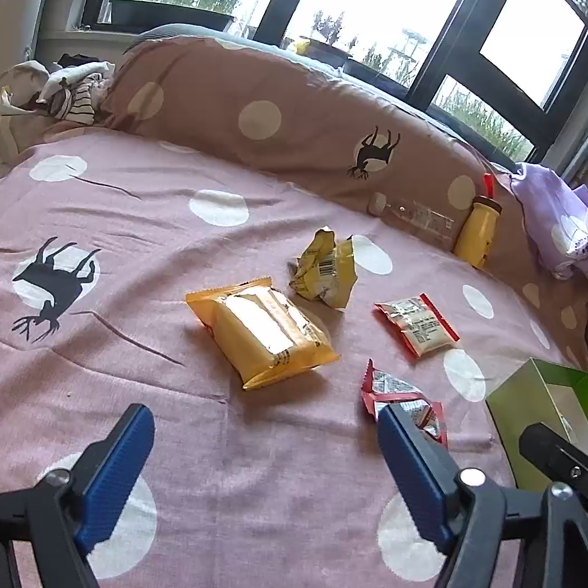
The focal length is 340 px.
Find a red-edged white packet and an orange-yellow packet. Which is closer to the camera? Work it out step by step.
Red-edged white packet: at (381, 390), depth ≈ 25.2 cm
Orange-yellow packet: at (261, 333), depth ≈ 22.2 cm
Depths: 22.2 < 25.2
Answer: orange-yellow packet
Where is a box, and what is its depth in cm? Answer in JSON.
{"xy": [519, 397], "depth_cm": 25.8}
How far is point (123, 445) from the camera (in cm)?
8.6
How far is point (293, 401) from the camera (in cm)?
22.8
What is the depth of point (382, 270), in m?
0.392
